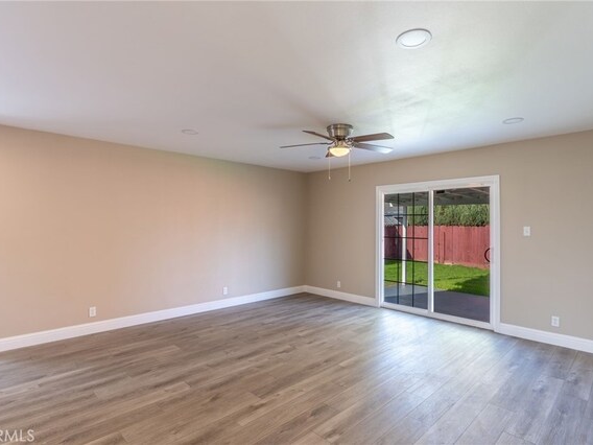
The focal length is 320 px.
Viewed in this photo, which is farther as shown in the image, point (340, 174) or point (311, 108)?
point (340, 174)

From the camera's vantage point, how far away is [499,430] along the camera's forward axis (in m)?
2.28

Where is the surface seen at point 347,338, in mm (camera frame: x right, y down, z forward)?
(673, 1539, 4179)

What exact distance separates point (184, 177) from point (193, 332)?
2481mm

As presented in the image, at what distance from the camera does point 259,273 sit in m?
6.34

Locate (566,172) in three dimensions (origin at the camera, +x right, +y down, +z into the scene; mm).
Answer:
(3365, -618, 3846)

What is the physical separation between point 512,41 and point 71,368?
188 inches

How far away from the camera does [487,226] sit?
181 inches

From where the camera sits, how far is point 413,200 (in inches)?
215

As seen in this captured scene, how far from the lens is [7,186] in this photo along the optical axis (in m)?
3.89

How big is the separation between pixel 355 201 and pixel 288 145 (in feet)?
7.13

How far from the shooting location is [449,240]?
5018 millimetres

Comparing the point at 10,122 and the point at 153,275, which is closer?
the point at 10,122

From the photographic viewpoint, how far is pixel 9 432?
92.1 inches

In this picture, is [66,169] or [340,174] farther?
[340,174]

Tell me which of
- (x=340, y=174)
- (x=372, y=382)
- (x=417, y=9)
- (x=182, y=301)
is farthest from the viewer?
(x=340, y=174)

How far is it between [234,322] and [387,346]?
232 cm

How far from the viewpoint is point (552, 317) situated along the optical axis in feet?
12.9

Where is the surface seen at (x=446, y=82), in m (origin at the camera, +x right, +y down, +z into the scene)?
(1.21, -1.14, 2.53)

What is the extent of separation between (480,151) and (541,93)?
1966 millimetres

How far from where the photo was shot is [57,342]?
4135 mm

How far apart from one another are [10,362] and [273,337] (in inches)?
112

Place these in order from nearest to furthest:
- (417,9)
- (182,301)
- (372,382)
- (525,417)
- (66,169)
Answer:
(417,9) → (525,417) → (372,382) → (66,169) → (182,301)
